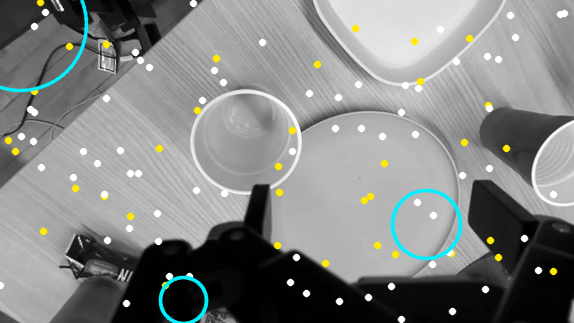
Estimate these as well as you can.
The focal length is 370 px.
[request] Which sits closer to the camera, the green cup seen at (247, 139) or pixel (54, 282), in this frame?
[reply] green cup seen at (247, 139)
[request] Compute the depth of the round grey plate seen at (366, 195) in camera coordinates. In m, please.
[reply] 0.471
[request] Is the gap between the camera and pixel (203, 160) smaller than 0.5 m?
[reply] yes
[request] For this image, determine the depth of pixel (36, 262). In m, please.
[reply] 0.476
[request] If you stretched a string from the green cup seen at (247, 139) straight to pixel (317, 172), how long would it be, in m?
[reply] 0.097
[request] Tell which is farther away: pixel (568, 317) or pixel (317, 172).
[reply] pixel (317, 172)
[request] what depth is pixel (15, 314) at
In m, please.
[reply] 0.501
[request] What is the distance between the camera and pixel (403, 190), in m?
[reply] 0.472
